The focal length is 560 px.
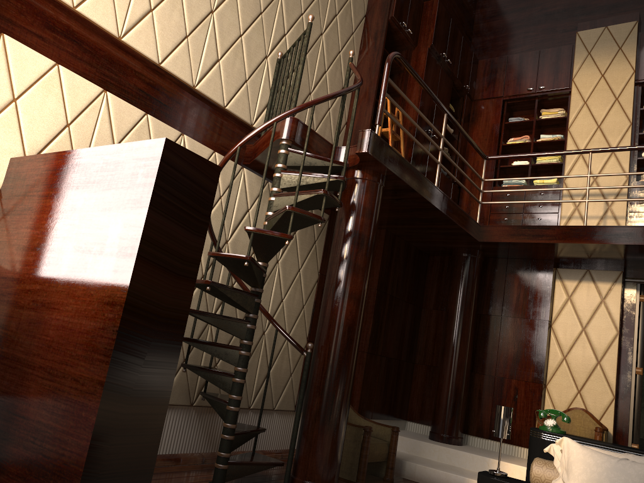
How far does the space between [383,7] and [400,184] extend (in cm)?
230

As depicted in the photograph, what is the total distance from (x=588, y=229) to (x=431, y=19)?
8.90 feet

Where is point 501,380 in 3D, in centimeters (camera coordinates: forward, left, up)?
(554, -178, -138)

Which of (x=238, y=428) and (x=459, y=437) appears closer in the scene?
(x=238, y=428)

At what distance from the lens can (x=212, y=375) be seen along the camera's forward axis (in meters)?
3.50

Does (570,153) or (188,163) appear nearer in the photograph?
(188,163)

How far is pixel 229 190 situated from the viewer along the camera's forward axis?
3.31 meters

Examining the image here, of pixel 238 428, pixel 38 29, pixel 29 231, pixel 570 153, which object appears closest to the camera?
pixel 29 231

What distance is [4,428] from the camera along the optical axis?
2.21 m

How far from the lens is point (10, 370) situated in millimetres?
2297

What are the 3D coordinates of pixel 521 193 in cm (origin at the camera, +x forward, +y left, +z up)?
(610, -219, 53)

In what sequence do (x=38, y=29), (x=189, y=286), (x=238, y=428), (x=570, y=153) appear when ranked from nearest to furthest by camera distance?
(x=189, y=286)
(x=38, y=29)
(x=238, y=428)
(x=570, y=153)

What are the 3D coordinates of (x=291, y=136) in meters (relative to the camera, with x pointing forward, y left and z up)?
(3.70, 0.20, 0.69)

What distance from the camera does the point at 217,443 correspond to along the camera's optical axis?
407cm

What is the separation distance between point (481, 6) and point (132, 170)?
6617 mm

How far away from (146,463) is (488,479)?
197cm

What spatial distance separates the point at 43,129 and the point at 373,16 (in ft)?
12.0

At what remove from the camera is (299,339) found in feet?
15.8

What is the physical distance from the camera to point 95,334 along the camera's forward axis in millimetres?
2040

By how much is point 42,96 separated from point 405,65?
2491 millimetres

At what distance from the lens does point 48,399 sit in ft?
6.87

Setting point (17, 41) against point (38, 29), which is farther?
point (38, 29)

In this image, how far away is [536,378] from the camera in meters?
5.36
